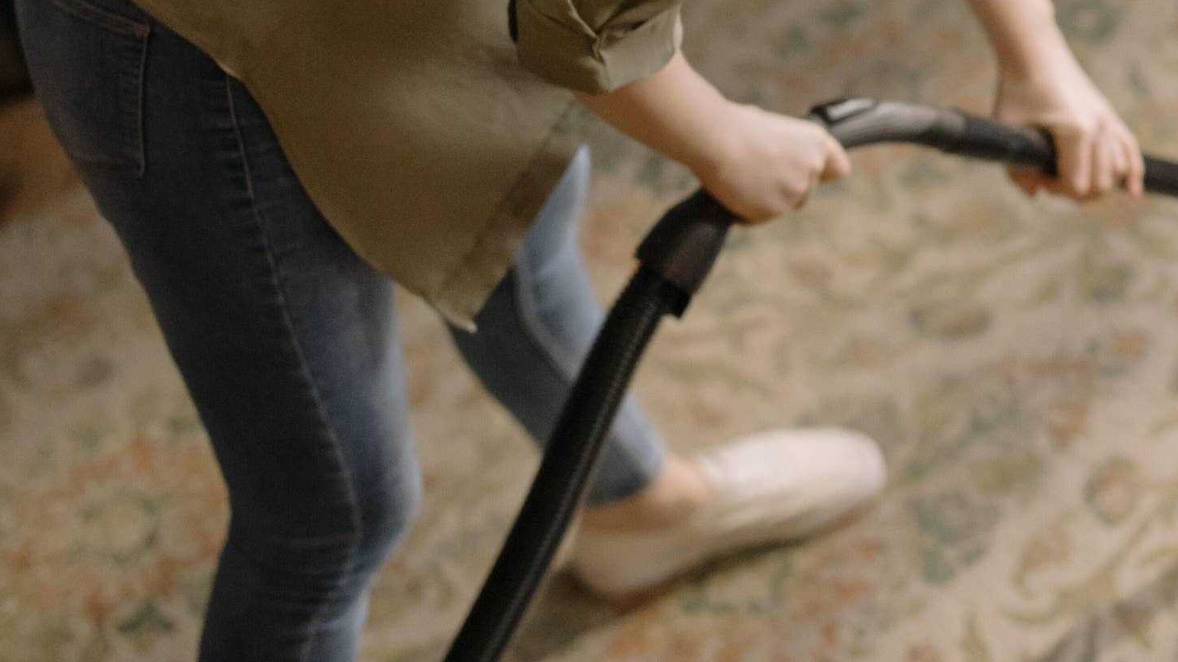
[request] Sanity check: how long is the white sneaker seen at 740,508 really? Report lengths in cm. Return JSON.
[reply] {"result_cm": 28}
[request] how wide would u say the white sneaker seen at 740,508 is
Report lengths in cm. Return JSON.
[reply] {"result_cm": 8}
